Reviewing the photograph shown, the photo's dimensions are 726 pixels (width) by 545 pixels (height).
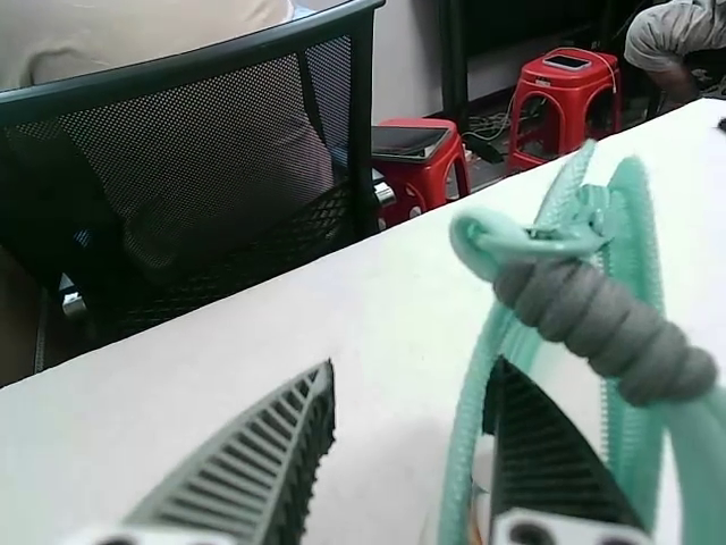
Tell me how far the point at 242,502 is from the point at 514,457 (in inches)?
1.93

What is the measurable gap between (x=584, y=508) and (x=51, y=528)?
340 mm

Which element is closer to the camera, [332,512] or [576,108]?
[332,512]

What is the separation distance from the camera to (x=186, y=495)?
85mm

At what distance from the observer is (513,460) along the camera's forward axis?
94 mm

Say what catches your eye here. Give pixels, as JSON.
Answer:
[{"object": "black mesh chair", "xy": [205, 170]}]

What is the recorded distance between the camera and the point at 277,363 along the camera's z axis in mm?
381

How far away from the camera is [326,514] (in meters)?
0.287

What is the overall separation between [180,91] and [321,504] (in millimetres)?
468

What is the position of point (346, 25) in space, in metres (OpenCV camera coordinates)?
(-0.019, -0.281, 0.584)

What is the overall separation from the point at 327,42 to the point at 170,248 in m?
0.337

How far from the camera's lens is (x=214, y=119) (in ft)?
2.006

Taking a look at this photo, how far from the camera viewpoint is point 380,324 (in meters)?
0.394

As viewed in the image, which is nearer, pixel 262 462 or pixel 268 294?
pixel 262 462

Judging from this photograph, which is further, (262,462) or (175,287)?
(175,287)

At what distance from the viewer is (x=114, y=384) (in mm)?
394

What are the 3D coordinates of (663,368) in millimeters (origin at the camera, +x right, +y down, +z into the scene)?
(54, 17, 93)

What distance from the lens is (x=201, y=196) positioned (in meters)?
0.671
